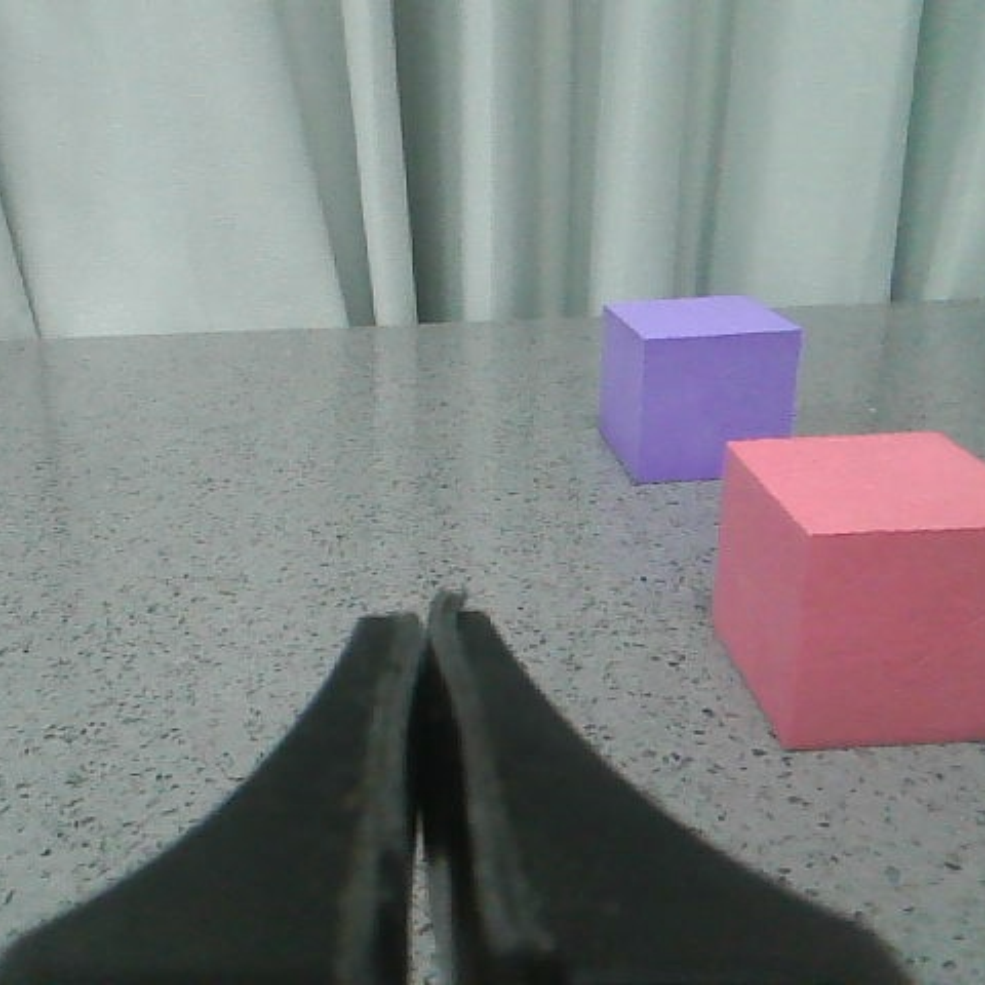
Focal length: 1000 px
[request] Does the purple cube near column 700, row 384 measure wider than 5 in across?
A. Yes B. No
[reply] B
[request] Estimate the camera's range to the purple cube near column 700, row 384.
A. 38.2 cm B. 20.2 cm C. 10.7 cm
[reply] A
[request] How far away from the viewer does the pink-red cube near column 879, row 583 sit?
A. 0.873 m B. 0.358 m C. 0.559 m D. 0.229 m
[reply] D
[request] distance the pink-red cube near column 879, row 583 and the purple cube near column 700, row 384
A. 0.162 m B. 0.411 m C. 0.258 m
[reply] A
